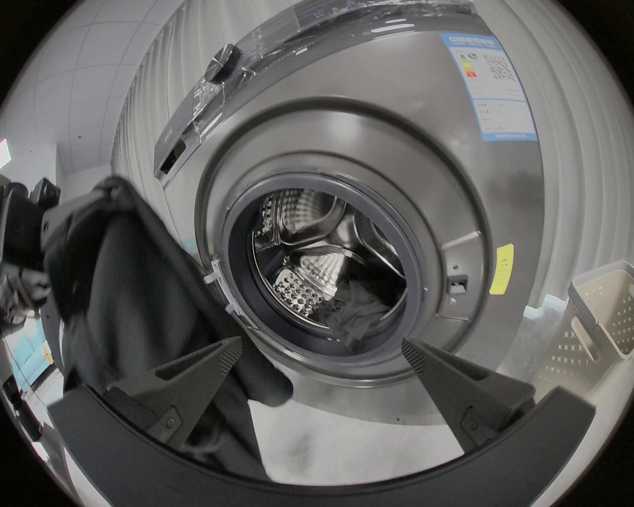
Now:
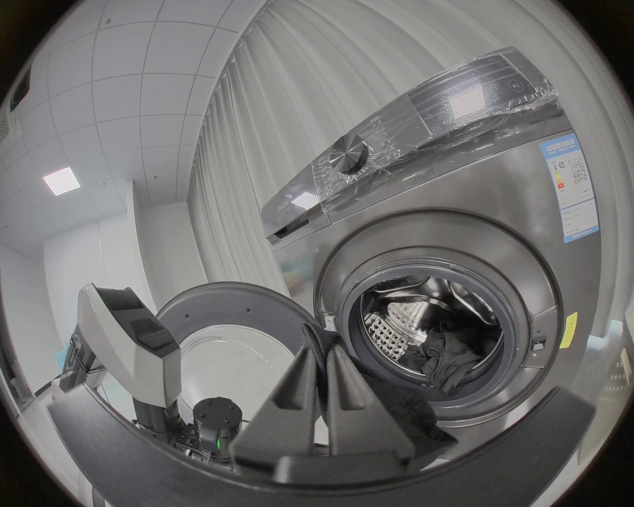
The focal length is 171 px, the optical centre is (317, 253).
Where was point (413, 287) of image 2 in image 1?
[323, 237]
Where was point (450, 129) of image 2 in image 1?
[322, 20]
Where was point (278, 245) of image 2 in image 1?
[164, 182]
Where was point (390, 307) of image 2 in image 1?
[302, 260]
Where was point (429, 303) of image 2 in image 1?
[343, 256]
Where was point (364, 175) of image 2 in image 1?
[230, 80]
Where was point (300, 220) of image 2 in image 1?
[179, 146]
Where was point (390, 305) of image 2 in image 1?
[303, 258]
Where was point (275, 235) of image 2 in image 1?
[162, 170]
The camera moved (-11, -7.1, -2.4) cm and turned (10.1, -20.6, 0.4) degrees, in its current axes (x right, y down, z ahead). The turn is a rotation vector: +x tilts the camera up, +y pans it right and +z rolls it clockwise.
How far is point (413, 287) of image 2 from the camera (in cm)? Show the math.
In image 1: (323, 237)
Lens distortion: too large to triangulate
Estimated depth ≈ 50.5 cm
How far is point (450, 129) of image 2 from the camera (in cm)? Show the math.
In image 1: (322, 20)
Lens distortion: too large to triangulate
Estimated depth ≈ 13.2 cm
